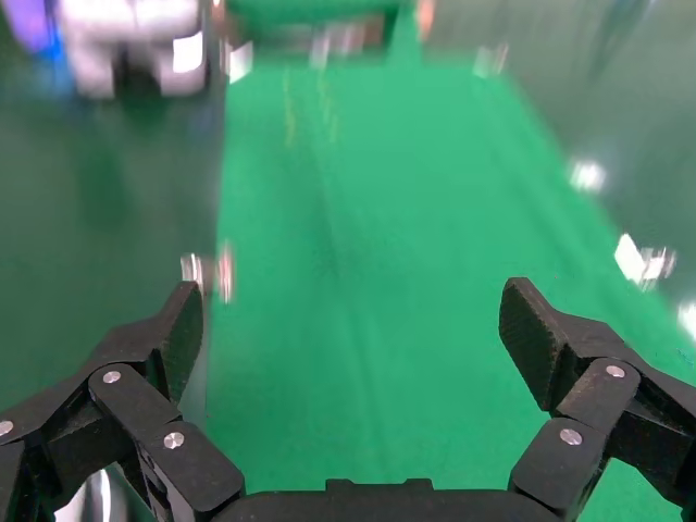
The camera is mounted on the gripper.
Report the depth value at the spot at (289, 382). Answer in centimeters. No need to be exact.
around 50 centimeters
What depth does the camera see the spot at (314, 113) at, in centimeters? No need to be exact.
around 83 centimeters
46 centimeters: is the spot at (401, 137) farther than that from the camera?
yes
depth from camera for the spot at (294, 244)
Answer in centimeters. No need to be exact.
around 63 centimeters
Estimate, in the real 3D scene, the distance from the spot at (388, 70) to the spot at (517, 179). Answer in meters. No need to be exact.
around 0.37 meters
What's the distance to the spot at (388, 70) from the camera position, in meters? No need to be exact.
around 0.93 meters
